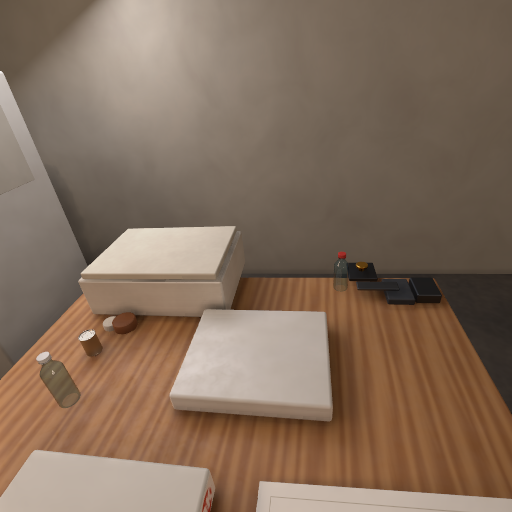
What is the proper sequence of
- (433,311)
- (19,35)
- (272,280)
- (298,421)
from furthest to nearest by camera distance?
(19,35) > (272,280) > (433,311) > (298,421)

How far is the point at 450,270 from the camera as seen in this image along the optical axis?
256.0 centimetres

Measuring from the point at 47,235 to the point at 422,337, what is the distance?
2.245m

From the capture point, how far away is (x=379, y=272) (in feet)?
8.731

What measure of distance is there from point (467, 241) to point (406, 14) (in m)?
1.584

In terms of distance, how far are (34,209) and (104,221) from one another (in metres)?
0.766

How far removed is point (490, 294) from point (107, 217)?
308.1 centimetres

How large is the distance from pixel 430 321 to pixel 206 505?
36.29 inches

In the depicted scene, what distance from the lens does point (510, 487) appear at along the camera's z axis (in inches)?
27.82

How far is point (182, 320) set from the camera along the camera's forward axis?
128.6 cm

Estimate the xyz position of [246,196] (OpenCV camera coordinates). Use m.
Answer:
(-0.074, -0.461, 2.474)

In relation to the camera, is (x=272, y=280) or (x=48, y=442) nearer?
(x=48, y=442)

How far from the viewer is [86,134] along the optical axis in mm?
2395

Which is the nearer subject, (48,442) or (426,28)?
(48,442)

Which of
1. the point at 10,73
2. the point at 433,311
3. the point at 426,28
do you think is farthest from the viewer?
the point at 10,73

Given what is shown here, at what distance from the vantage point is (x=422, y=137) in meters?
2.086

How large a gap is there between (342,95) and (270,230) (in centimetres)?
108.3

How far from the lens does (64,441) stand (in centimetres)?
89.7

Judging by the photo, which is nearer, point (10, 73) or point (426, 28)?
point (426, 28)

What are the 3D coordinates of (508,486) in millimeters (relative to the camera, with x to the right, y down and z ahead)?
(560, 512, 709)

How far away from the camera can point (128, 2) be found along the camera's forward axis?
6.324 feet

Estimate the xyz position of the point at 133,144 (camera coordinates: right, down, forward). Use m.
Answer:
(-0.915, -0.833, 2.384)

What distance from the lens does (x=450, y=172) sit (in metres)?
2.174
